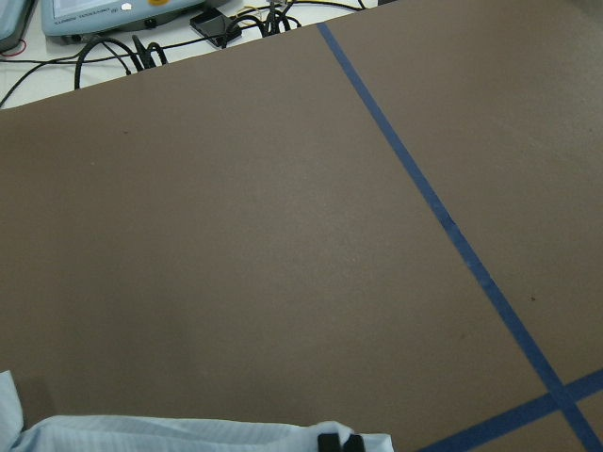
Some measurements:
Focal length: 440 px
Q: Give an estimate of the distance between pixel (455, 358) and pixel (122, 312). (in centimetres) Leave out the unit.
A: 22.1
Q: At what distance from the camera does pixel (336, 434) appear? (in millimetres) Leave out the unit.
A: 227
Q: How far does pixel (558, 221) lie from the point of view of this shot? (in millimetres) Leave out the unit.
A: 315
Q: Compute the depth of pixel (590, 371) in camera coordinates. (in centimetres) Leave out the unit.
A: 25.8
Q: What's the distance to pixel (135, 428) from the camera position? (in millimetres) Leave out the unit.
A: 256
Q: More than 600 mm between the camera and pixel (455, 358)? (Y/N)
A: N
